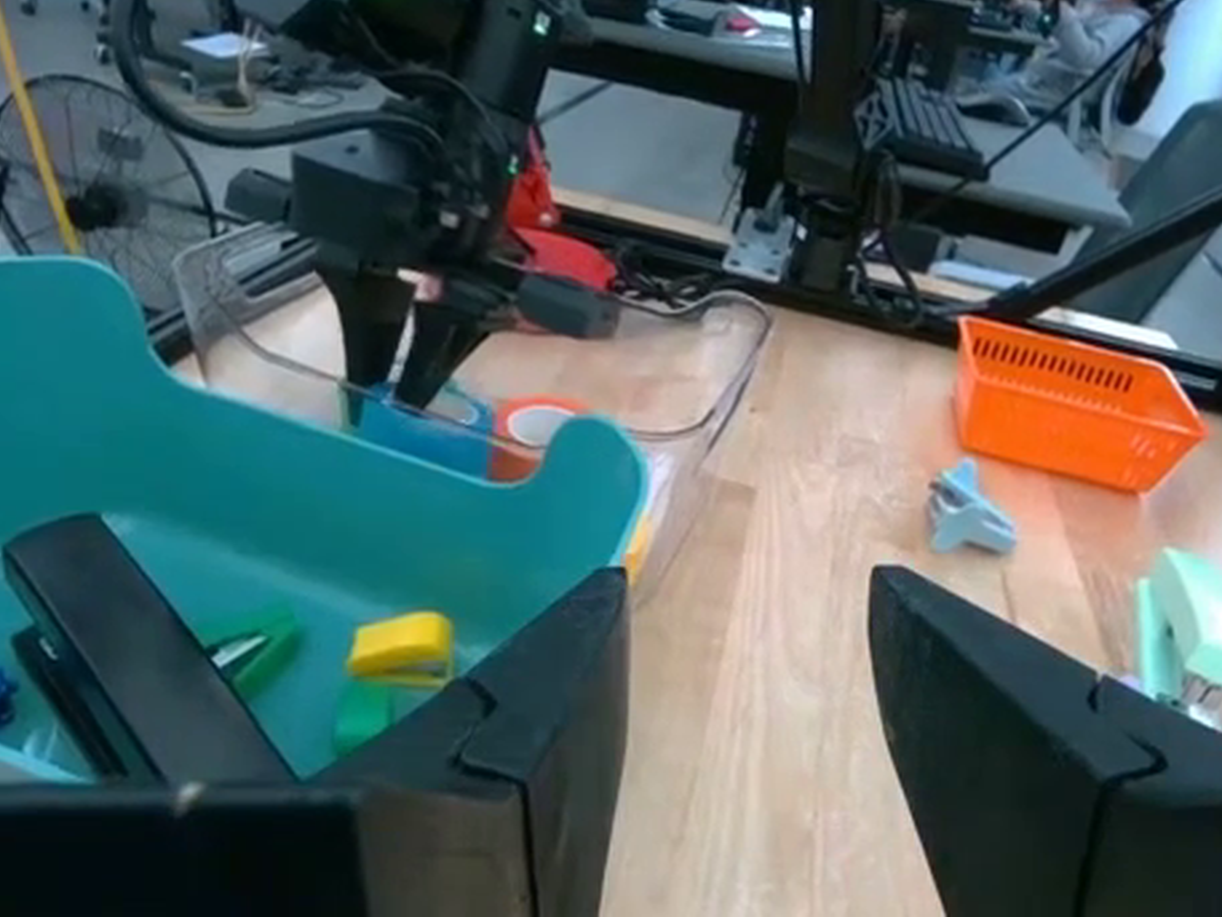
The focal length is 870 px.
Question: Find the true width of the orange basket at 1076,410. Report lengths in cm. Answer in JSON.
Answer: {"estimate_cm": 14.9}

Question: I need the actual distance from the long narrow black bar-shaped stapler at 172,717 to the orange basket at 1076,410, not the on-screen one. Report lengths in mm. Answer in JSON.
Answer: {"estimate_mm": 516}

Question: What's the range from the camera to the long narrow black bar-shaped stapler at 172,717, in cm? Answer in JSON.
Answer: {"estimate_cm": 26.8}

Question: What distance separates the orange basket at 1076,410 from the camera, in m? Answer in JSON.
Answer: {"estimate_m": 0.552}

